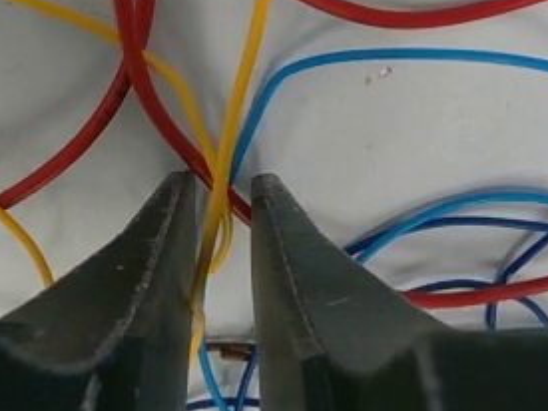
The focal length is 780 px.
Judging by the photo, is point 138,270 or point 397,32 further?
point 397,32

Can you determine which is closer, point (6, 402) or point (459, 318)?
point (6, 402)

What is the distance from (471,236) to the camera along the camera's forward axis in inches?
6.80

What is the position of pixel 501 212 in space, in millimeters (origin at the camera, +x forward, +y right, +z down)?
(171, 48, 1)

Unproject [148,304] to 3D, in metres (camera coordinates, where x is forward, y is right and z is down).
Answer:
(0.086, -0.014, 0.011)

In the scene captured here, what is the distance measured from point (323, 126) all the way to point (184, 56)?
3.1 centimetres

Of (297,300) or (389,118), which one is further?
(389,118)

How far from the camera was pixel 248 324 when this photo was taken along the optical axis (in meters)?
0.174

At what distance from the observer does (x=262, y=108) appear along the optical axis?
145 millimetres

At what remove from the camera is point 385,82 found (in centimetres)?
14.8

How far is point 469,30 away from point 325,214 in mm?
46

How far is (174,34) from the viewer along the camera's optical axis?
0.443ft

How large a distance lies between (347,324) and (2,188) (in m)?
0.089

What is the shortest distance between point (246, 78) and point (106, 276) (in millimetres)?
57

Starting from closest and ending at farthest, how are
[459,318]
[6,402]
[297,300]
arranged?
[6,402], [297,300], [459,318]

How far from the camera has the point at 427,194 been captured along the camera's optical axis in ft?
0.540

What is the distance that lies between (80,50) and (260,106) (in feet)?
0.113

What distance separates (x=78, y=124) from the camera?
0.141 m

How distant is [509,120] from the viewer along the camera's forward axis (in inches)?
6.21

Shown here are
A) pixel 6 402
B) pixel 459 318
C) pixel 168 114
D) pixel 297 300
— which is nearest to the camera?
pixel 6 402

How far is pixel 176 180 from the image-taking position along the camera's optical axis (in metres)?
0.136

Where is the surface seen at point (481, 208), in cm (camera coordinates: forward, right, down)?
(16.9, 4.4, 0.0)
